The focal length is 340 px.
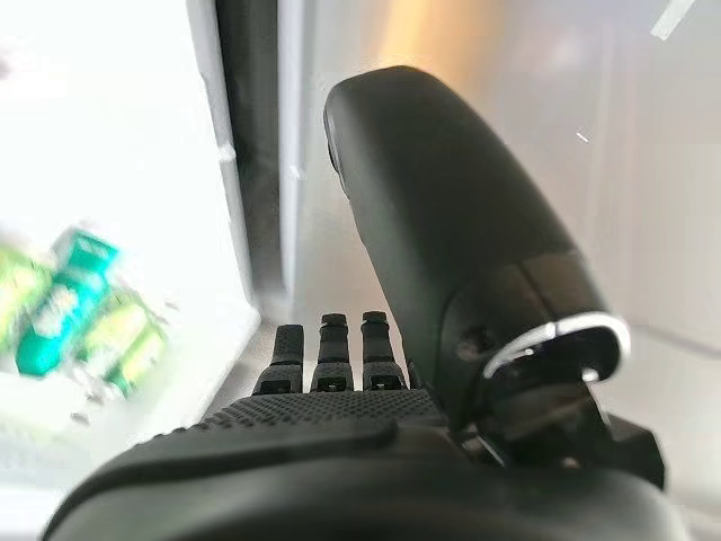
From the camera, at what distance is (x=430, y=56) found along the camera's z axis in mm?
238

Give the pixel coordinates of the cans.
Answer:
[79, 316]

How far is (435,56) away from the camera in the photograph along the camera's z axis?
23.6cm

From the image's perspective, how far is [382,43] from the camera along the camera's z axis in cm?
24.5
